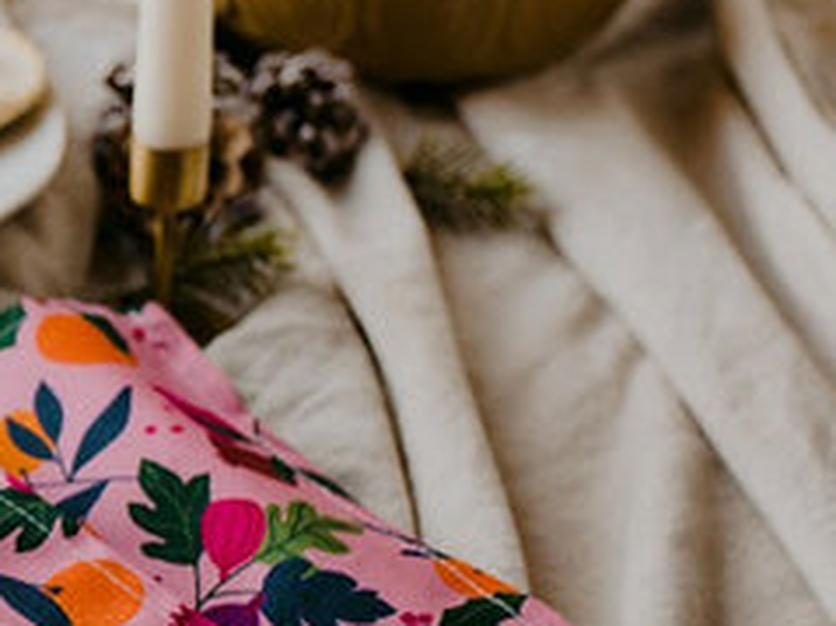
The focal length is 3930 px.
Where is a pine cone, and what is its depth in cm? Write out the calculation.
Location: (309, 110)
Edge pixels: (278, 50), (344, 176)
Size in the image = √((344 − 278)² + (176 − 50)²) = 142 px
True size ≈ 5.5 cm
Distance = focal length × true size ÷ size in the image = 3930 × 5.5 ÷ 142 = 152.2 cm
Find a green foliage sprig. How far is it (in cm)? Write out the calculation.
Location: (470, 190)
Edge pixels: (407, 166), (543, 218)
Size in the image = √((543 − 407)² + (218 − 166)²) = 146 px
True size ≈ 5.7 cm
Distance = focal length × true size ÷ size in the image = 3930 × 5.7 ÷ 146 = 153.4 cm
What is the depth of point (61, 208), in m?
1.485
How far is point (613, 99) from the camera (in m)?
1.580
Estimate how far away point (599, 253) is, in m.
1.482
